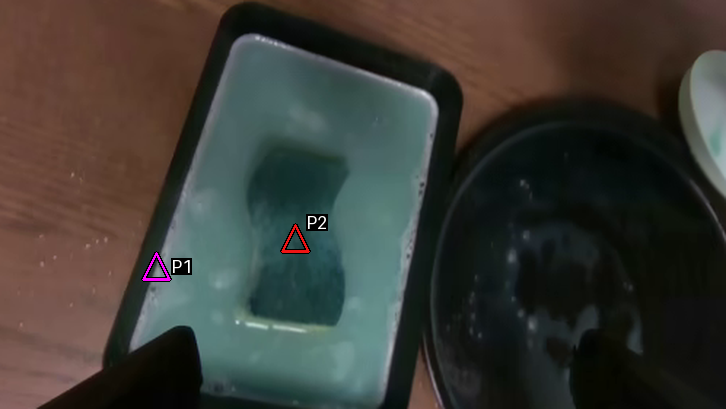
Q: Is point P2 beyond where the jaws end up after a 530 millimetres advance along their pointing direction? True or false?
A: False
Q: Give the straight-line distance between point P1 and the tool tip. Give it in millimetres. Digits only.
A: 264
